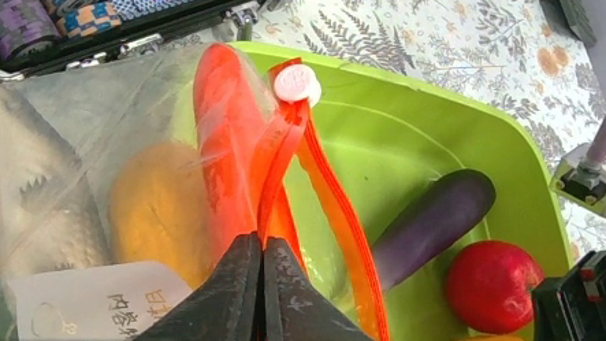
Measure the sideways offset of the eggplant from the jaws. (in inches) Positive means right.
+5.9

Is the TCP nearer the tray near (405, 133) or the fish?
fish

